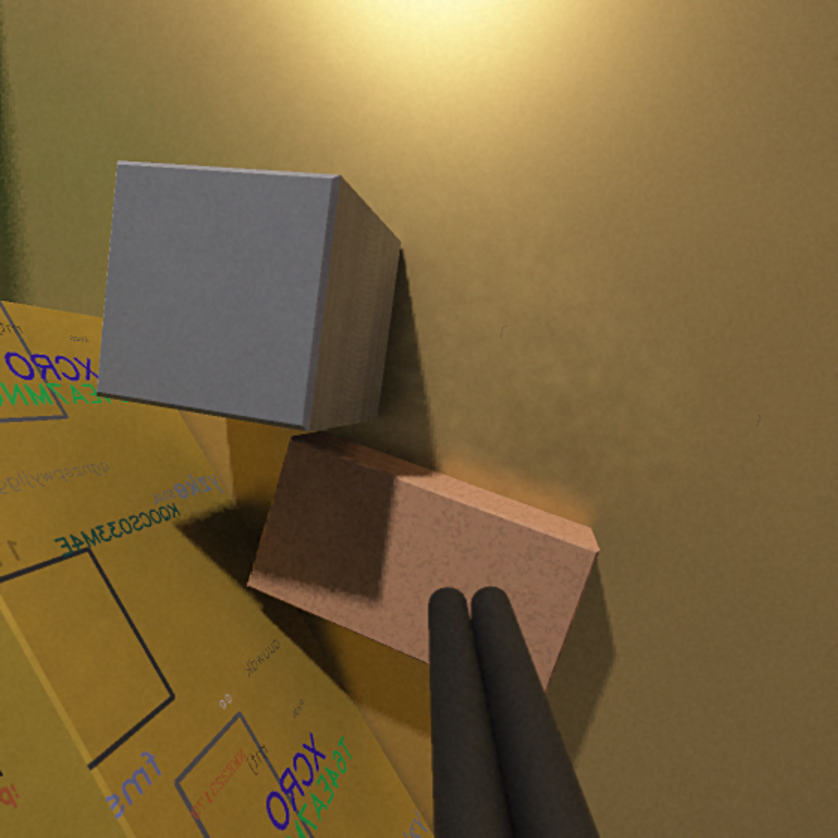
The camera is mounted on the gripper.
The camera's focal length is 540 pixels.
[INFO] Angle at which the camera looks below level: 77 degrees
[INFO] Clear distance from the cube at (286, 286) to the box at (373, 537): 7 millimetres
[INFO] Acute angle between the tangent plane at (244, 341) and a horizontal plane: 0 degrees
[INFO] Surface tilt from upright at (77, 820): 90 degrees
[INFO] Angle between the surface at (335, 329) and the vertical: 0 degrees
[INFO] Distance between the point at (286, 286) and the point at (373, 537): 75 millimetres
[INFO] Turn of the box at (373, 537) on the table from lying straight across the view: 18 degrees
